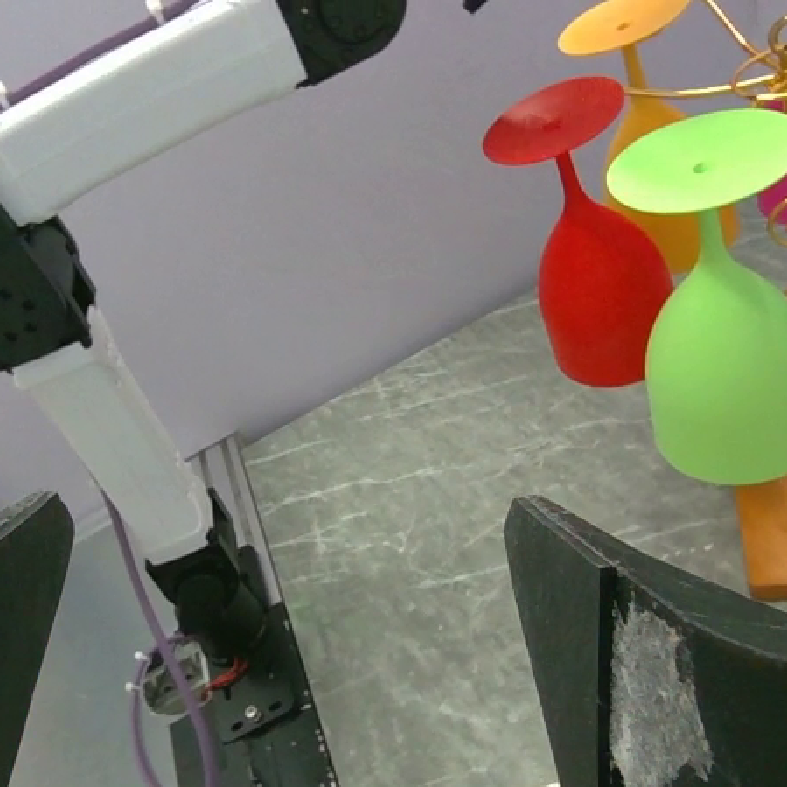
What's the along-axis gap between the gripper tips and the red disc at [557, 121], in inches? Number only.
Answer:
11.6
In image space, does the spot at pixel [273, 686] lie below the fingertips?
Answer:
yes
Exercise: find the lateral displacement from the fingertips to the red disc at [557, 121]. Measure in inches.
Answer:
right: 5.2
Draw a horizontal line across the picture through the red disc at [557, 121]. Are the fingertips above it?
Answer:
no
